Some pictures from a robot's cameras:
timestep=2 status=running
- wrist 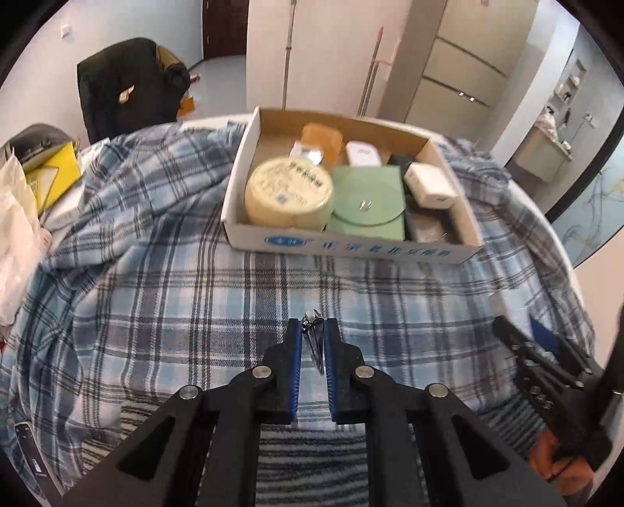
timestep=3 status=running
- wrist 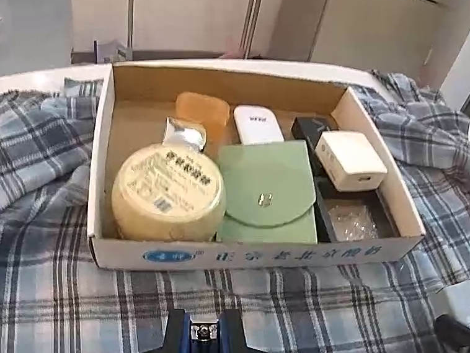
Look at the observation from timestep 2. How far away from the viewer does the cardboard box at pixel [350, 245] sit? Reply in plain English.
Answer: The cardboard box at pixel [350, 245] sits about 0.188 meters away.
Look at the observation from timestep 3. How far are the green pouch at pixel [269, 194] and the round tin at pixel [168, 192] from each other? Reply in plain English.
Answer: Around 0.082 meters.
